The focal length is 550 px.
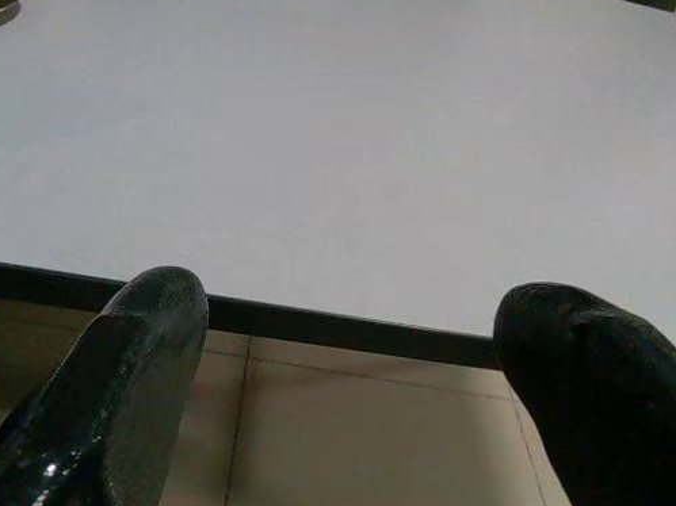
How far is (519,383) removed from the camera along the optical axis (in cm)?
9.7

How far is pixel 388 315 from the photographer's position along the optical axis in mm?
207

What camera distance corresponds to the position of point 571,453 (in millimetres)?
82

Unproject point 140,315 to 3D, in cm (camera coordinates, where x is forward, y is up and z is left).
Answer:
(7.3, -0.9, 2.7)

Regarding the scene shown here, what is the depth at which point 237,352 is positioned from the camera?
3.051 feet

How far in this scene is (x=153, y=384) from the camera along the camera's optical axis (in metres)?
0.070

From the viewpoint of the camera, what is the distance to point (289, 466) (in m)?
0.833

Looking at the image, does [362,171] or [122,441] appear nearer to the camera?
[122,441]

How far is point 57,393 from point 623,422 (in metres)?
0.069

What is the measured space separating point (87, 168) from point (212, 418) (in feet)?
2.286

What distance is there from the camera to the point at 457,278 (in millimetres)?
231

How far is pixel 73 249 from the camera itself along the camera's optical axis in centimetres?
19.1

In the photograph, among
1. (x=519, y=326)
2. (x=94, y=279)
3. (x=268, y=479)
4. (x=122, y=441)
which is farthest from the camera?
(x=268, y=479)

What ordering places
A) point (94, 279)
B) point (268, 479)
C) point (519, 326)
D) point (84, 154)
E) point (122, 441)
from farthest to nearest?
point (268, 479) → point (84, 154) → point (94, 279) → point (519, 326) → point (122, 441)

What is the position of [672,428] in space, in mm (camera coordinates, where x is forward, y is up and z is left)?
(64, -20, -38)

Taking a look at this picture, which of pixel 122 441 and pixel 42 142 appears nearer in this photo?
pixel 122 441

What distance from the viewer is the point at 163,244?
8.01 inches

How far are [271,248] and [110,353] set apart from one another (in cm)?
15.2

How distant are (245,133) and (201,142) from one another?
0.025 meters

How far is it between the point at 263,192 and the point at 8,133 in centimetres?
11.3

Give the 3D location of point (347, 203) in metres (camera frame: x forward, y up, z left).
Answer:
(0.251, 0.022, -0.004)

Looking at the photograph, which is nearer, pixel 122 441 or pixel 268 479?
pixel 122 441
